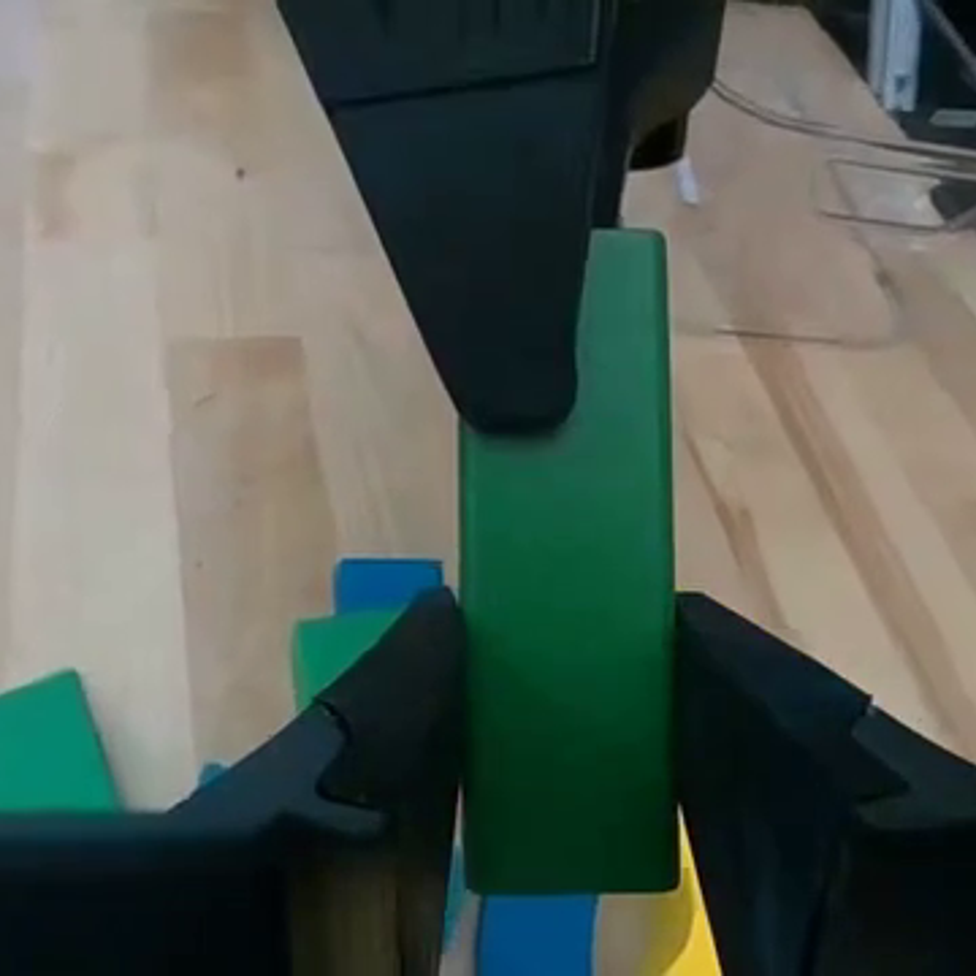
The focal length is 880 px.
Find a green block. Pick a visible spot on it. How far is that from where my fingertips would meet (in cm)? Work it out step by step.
Where the fingertips would meet: pixel (555, 651), depth ≈ 11.0 cm
Green block: pixel (565, 492), depth ≈ 9.6 cm
Forward = object depth - fingertip depth = 9.6 - 11.0 = -1.4 cm
Right of the fingertips ≈ 0.0 cm
Down from the fingertips ≈ -2.0 cm
Straight-line distance = √(forward² + right² + down²) = √((-1.4)² + 0.0² + (-2.0)²) = 2.4 cm
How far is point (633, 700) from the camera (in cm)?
9.5
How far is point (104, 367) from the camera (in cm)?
29.8
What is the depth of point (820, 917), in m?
0.063
